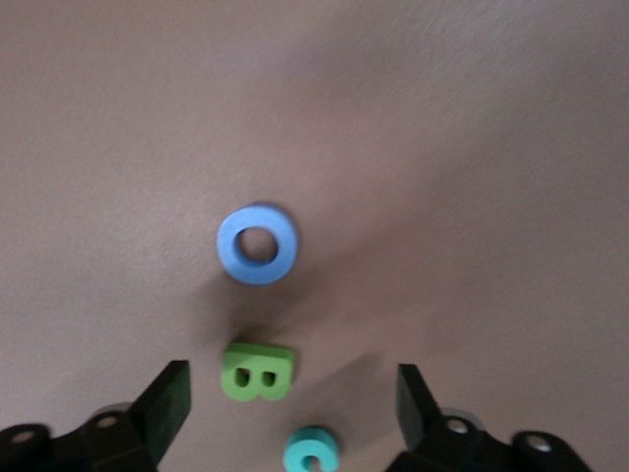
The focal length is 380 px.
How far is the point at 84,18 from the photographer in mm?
150

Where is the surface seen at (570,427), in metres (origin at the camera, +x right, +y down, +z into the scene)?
(0.124, 0.092, 0.185)

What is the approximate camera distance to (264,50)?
0.491ft

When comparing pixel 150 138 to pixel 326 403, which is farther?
pixel 326 403

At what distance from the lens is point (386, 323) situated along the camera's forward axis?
0.577 feet

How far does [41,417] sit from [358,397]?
0.17m

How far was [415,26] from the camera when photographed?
0.475ft

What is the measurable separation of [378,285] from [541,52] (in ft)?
0.37

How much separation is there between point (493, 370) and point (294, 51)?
16.7 cm

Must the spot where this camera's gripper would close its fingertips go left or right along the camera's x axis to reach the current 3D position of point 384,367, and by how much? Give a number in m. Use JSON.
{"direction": "right", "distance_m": 0.042}

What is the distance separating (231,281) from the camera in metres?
0.17

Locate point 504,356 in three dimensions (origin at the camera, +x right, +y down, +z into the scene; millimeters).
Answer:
(88, 54, 177)

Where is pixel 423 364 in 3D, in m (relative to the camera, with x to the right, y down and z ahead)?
(0.050, 0.059, 0.180)

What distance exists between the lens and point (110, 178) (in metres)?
0.17

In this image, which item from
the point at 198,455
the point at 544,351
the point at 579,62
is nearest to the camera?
the point at 579,62

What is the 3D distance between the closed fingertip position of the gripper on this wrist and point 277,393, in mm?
21

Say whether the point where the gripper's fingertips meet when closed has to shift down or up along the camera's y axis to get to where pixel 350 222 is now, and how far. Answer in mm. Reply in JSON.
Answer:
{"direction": "up", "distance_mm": 70}

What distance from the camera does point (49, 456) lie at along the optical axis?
99 mm

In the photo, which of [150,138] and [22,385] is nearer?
[150,138]

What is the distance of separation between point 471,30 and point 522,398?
0.17 metres

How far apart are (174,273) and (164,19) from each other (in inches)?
4.17

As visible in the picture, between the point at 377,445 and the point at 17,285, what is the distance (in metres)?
0.19

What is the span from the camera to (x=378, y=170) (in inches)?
6.26

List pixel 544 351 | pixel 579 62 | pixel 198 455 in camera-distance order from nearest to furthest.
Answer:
pixel 579 62 → pixel 544 351 → pixel 198 455

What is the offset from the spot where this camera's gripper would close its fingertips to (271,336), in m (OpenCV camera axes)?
(-0.011, -0.016, 0.016)

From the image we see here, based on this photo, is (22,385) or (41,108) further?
(22,385)

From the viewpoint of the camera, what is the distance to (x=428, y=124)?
0.504ft
